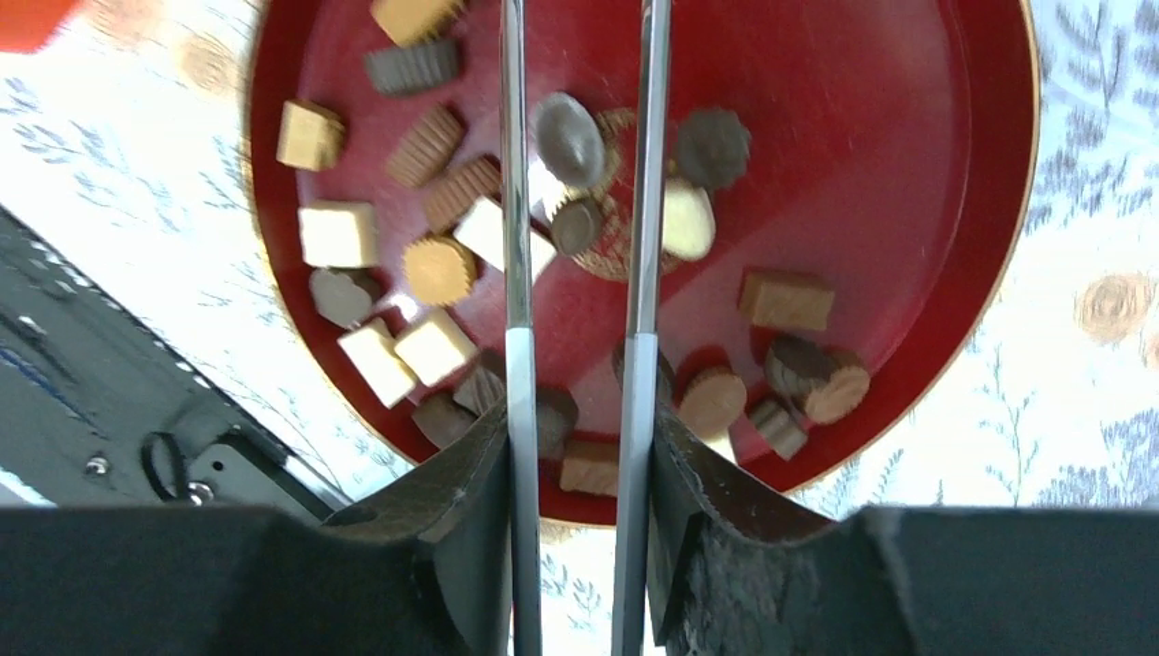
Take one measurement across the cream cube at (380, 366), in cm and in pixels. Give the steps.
True span ≈ 3.6 cm
Edges: (358, 328), (400, 400)
Apparent span = √((400 − 358)² + (400 − 328)²) = 83 px
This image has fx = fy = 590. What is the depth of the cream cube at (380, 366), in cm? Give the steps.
Distance = focal length × true span / apparent span = 590 × 3.6 / 83 = 25.6 cm
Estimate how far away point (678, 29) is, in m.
0.23
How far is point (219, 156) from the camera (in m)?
0.25
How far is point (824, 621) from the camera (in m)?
0.04
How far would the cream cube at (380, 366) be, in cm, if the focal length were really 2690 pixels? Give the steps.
Distance = focal length × true span / apparent span = 2690 × 3.6 / 83 = 116.7 cm
